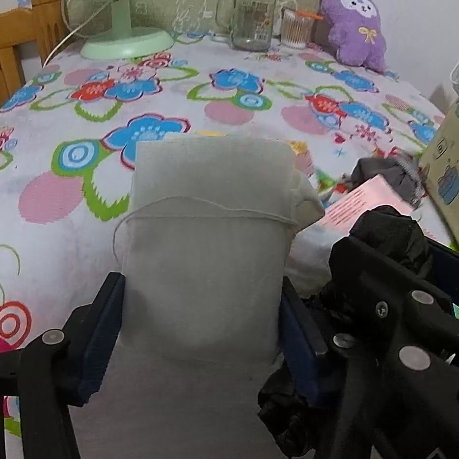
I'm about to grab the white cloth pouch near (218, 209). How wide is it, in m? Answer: 0.062 m
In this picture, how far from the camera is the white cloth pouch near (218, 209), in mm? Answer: 107 mm
